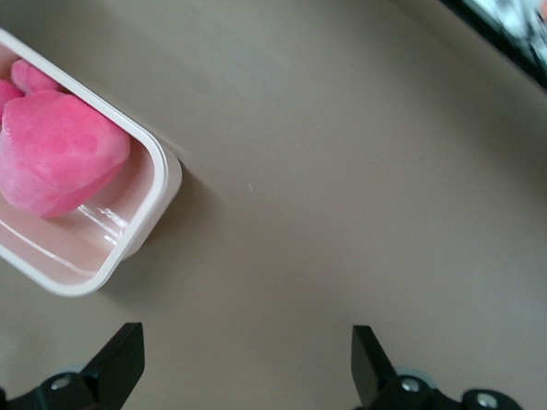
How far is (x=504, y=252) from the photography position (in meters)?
0.526

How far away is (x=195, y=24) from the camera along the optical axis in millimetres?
543

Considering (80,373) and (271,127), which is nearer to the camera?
(80,373)

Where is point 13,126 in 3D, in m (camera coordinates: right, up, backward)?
(-0.319, 0.097, -0.432)

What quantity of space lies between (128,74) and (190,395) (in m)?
0.534

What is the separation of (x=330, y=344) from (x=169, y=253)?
0.296 metres

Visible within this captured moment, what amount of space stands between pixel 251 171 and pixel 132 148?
7.38 inches

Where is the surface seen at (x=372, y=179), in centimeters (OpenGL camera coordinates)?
(14.9, 3.9, -53.6)

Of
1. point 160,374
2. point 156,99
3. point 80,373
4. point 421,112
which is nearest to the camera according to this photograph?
point 80,373

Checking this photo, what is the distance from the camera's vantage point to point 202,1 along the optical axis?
53.9 centimetres

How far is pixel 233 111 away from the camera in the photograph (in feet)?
1.795

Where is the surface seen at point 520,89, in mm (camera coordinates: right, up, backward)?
(358, 168, -508)

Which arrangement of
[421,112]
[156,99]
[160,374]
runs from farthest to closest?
1. [160,374]
2. [156,99]
3. [421,112]

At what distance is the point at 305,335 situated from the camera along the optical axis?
0.564 metres

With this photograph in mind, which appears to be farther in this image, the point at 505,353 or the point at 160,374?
the point at 160,374

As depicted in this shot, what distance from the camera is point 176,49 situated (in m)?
0.548

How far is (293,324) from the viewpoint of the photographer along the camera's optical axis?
0.565 m

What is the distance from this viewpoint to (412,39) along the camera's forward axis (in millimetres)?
516

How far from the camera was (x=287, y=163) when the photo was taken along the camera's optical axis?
1.791ft

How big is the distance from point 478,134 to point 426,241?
0.575 feet

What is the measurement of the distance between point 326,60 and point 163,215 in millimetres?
346

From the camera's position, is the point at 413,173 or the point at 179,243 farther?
the point at 179,243

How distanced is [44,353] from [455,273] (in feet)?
2.279
